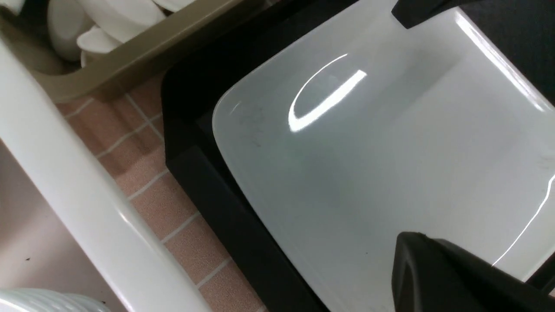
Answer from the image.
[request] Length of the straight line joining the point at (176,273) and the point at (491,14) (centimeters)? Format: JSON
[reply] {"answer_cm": 37.3}
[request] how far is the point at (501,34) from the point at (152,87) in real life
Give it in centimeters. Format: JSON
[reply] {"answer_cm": 31.2}
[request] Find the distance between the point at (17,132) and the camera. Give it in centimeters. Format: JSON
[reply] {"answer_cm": 14.0}
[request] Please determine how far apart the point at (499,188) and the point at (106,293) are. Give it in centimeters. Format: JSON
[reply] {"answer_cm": 30.0}
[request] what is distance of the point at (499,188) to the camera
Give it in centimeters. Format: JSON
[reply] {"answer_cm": 31.0}
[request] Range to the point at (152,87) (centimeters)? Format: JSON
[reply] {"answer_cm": 29.8}
